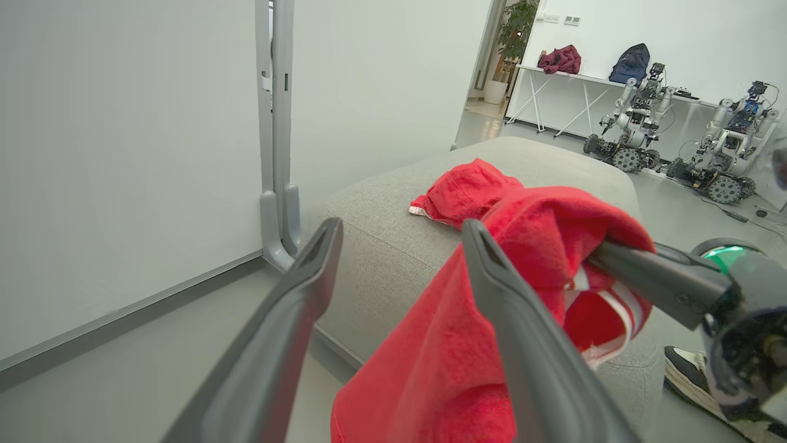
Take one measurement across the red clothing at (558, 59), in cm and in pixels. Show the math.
Actual size: about 43.0 cm
Opposite edges: (540, 59), (580, 59)
Size in pixels = 580 - 540 = 40 px
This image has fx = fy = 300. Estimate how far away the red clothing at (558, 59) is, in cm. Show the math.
Distance = focal length * actual size / size in pixels = 300 * 43.0 / 40 = 322.5 cm
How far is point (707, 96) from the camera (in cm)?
263.5
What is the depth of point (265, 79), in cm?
61.6
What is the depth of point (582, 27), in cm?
327.4
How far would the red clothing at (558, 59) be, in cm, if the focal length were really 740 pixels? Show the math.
Distance = focal length * actual size / size in pixels = 740 * 43.0 / 40 = 795.5 cm
